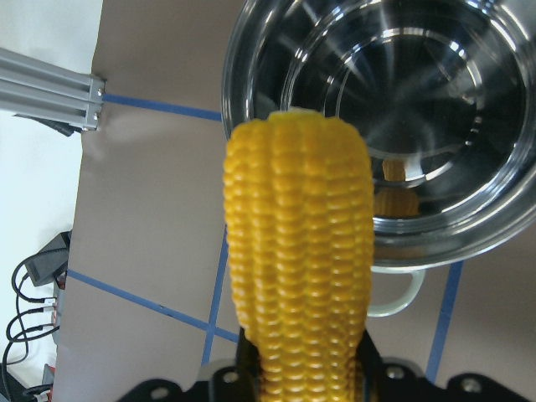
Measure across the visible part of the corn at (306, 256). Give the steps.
Real size ≈ 4.5 cm
Edge pixels: (229, 258), (372, 255)
Size in pixels = √((372 − 229)² + (258 − 255)²) = 143 px
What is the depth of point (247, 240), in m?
0.117
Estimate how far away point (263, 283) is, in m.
0.117
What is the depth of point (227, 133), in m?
0.297
